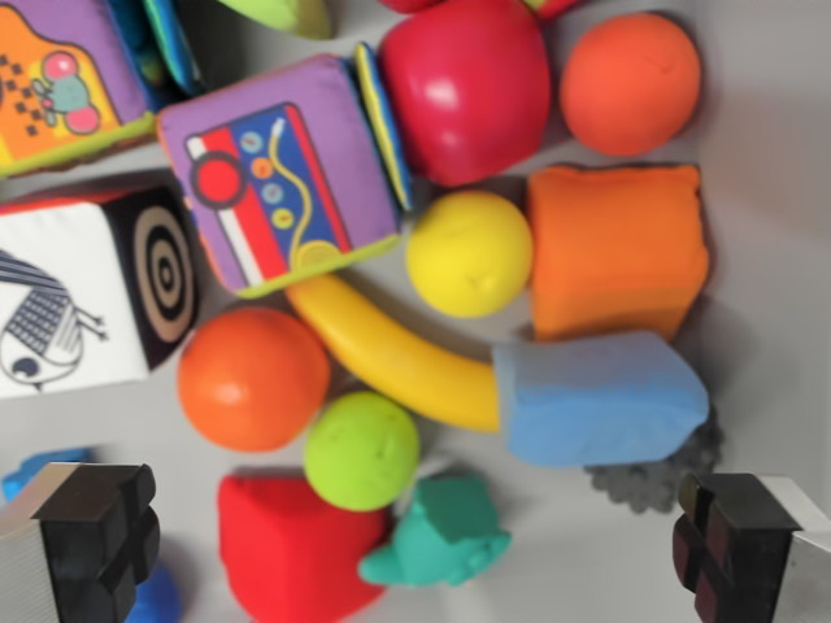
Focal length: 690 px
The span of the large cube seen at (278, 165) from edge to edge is 7.5 cm.
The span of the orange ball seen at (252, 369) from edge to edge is 6.4 cm.
